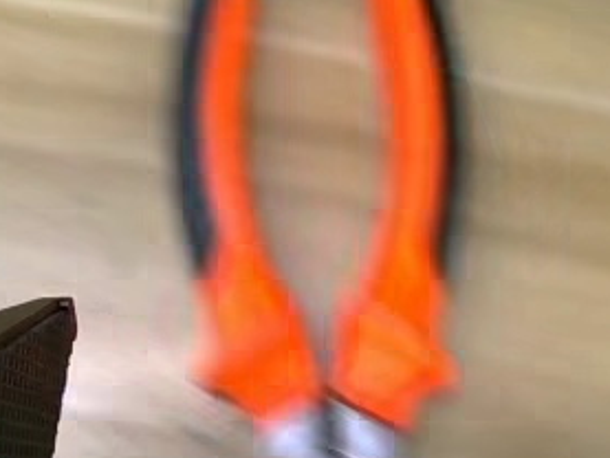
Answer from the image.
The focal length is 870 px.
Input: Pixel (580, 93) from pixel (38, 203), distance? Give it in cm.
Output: 11.6 cm
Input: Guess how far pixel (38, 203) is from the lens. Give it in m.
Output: 0.171 m
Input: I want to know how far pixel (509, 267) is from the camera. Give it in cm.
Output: 17.4 cm
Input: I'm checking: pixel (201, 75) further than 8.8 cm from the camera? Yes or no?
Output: Yes
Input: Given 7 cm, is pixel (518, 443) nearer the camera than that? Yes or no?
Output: No
